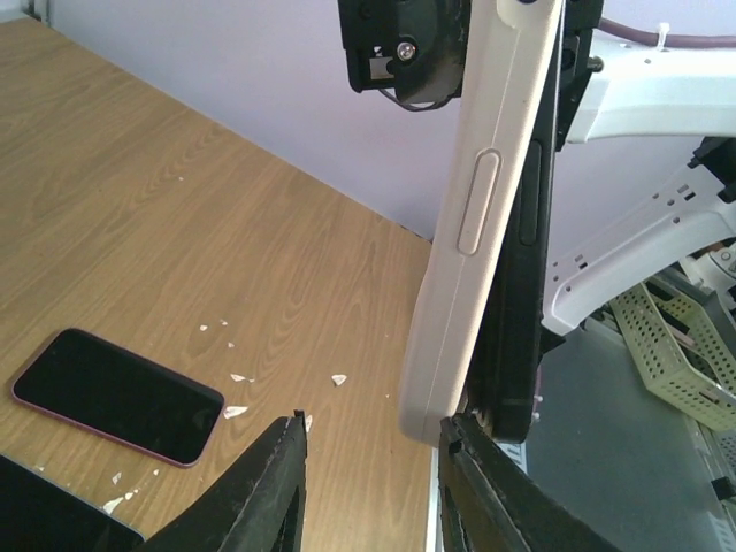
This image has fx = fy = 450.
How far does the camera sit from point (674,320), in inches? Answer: 36.9 inches.
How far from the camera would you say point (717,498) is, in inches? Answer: 26.9 inches.
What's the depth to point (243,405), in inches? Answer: 16.3 inches.
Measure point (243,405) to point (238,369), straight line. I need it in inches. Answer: 1.5 inches.
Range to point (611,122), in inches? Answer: 11.6 inches.
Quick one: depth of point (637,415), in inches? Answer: 28.5 inches.
